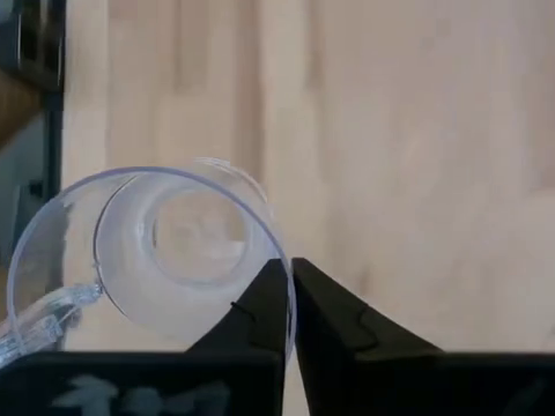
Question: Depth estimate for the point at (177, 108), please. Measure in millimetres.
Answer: Depth: 314mm.

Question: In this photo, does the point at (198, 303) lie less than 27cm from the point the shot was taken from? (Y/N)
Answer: Y

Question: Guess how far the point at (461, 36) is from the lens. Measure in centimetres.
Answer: It's roughly 29.0cm from the lens.

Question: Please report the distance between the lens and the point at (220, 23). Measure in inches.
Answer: 12.4in from the camera.

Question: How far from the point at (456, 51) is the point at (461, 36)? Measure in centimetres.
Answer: approx 1.2cm

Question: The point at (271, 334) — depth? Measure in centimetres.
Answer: Somewhere near 6.3cm.

